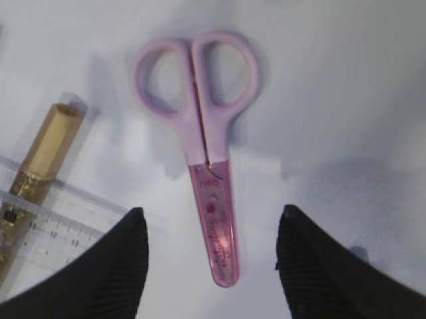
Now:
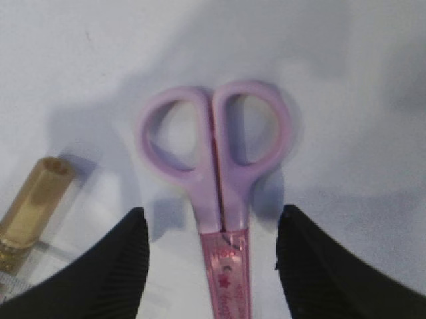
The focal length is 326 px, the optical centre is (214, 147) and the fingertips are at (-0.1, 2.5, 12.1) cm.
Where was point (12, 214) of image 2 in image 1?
[34, 150]
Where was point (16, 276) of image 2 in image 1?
[39, 205]
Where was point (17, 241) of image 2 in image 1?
[39, 174]
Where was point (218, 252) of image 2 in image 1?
[204, 182]
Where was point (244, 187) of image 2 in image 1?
[223, 124]
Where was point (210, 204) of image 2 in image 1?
[195, 140]
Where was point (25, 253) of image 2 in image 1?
[46, 186]
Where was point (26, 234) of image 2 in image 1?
[46, 168]
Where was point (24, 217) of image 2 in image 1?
[43, 154]
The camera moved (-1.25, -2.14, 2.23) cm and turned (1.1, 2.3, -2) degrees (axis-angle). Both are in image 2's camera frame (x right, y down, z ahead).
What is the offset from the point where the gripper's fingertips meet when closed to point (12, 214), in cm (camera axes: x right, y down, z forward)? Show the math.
Match in image 1: (34, 150)
Lens distortion: small
With the camera's turn undone = (34, 150) rotated by (-1.1, -2.3, 2) degrees = (16, 150)
Parallax in y = 150 - 214 = -64 px
Pixels from centre = 150 - 147 = 3 px
Depth = (focal length · move down - pixels from centre · move ahead) / parallax = (326 · (-2.14) - 3 · 2.23) / (-64) = (-697.64 - 6.69) / (-64) = -704.33 / (-64) = 11.0 cm
Right of the camera = (x - centre x) · depth / focal length = (12 - 214) · 11.0 / 326 = -6.8 cm
Down from the camera = (y - centre y) · depth / focal length = (214 - 147) · 11.0 / 326 = 2.3 cm
From the fingertips = (right, down, depth) - fingertips = (-6.8, 2.3, 11.0) - (-0.1, 2.5, 12.1) = (-6.7, -0.2, -1.1) cm
Between the fingers? no
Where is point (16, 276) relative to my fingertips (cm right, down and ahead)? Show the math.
Match in image 1: (39, 205)
Lens distortion: small
With the camera's turn undone = (39, 205) rotated by (-1.1, -2.3, 2) degrees = (19, 206)
Parallax in y = 206 - 276 = -70 px
Pixels from centre = 206 - 147 = 59 px
Depth = (focal length · move down - pixels from centre · move ahead) / parallax = (326 · (-2.14) - 59 · 2.23) / (-70) = (-697.64 - 131.57) / (-70) = -829.21 / (-70) = 11.8 cm
Right of the camera = (x - centre x) · depth / focal length = (16 - 214) · 11.8 / 326 = -7.2 cm
Down from the camera = (y - centre y) · depth / focal length = (276 - 147) · 11.8 / 326 = 4.7 cm
From the fingertips = (right, down, depth) - fingertips = (-7.2, 4.7, 11.8) - (-0.1, 2.5, 12.1) = (-7.1, 2.2, -0.3) cm
Between the fingers? no
